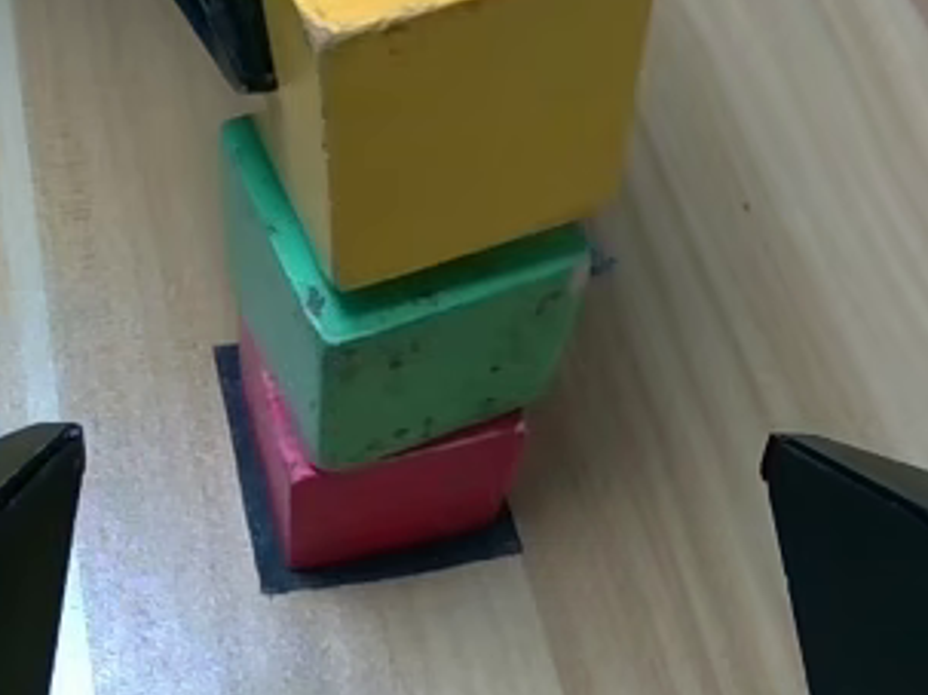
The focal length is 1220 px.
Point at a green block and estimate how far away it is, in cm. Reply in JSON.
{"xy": [402, 338], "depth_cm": 16.6}
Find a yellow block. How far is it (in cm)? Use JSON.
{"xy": [445, 13], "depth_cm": 12.8}
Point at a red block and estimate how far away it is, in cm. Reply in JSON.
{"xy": [396, 494], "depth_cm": 20.8}
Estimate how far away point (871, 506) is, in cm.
10.9
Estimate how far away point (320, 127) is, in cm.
13.6
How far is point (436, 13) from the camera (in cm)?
12.8
